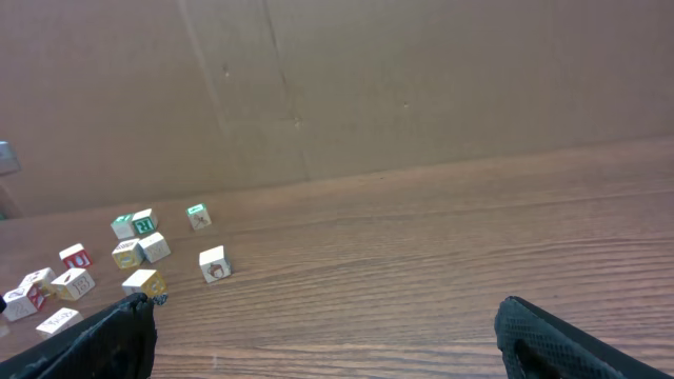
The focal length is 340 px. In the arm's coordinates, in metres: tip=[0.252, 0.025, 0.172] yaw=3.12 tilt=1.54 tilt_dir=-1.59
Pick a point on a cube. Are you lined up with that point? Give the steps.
Cube: at (214, 262)
Spot straight below the gripper: below the picture
Offset right in the picture ≈ -0.182 m
Offset up in the picture ≈ 0.263 m
Picture right, in the arm's axes = (cos(yaw), sin(yaw)) = (cos(3.12), sin(3.12)) = (-1.000, 0.022)
Picture up, in the arm's axes = (-sin(yaw), cos(yaw)) = (-0.022, -1.000)
Move = offset right · picture right + offset up · picture up = -0.182 · (-1.000, 0.022) + 0.263 · (-0.022, -1.000) = (0.176, -0.267) m
Goal = tip + move = (0.252, 0.025) + (0.176, -0.267) = (0.428, -0.242) m
Distance to move = √(0.176² + (-0.267)²) = 0.320 m
Lined up (within 0.02 m)? 0.320 ≥ 0.02, so no
